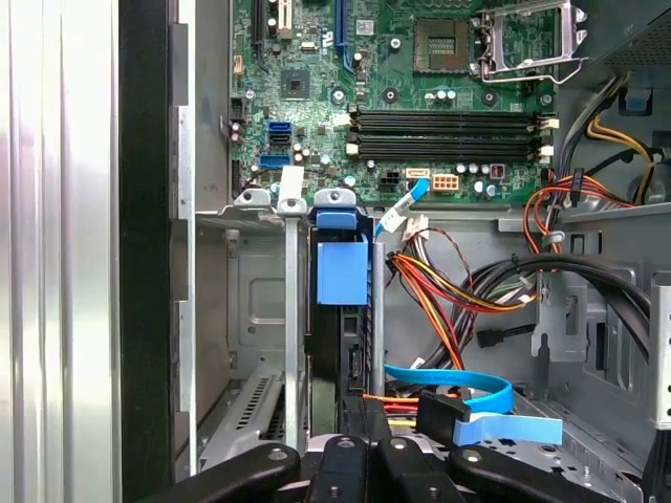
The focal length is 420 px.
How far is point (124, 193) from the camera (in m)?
0.16
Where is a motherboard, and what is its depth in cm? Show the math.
Position in the image: (364, 93)
Endpoints: (231, 102), (553, 102)
Span in the image = 553 - 231 = 322 px
Real span: about 24.4 cm
Distance from the camera = focal length * real span / span in the image = 420 * 24.4 / 322 = 31.8 cm
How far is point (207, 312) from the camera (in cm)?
26.8
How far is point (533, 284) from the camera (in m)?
0.30
